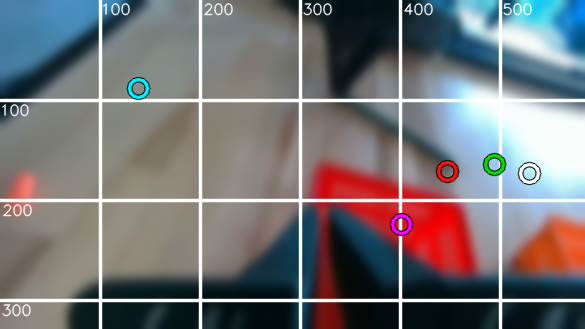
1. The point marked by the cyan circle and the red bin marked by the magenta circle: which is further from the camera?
The point marked by the cyan circle
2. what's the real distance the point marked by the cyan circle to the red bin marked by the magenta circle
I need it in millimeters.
271 mm
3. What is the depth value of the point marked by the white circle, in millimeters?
345 mm
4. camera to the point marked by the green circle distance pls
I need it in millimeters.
341 mm
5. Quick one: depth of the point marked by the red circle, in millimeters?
315 mm
